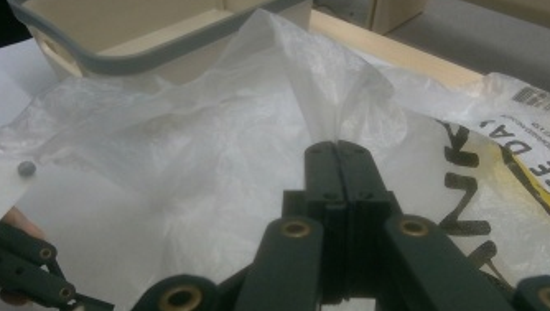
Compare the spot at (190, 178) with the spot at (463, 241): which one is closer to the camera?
The spot at (463, 241).
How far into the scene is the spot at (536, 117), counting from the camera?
253 mm.
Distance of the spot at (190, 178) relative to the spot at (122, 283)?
87 mm.
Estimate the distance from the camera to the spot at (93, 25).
417 mm.
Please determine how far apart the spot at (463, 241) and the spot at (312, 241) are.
223 mm.
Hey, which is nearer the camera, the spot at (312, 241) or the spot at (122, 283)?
The spot at (312, 241).
